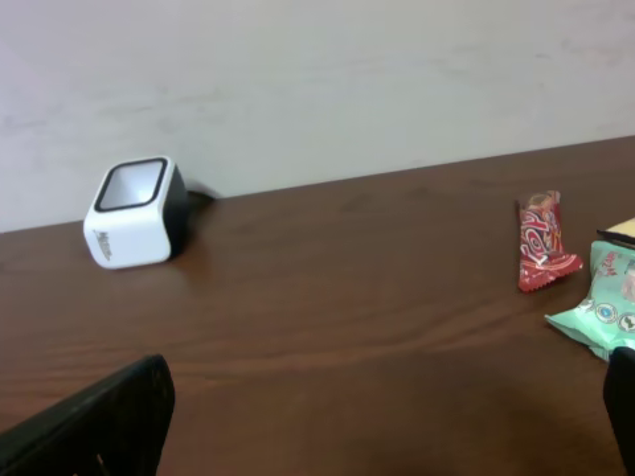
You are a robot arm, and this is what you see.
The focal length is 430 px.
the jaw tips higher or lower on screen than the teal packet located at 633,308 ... lower
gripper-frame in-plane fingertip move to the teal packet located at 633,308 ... 0.17 metres right, 0.10 metres down
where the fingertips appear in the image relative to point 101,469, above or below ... above
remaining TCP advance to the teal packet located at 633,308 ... 0.18 metres
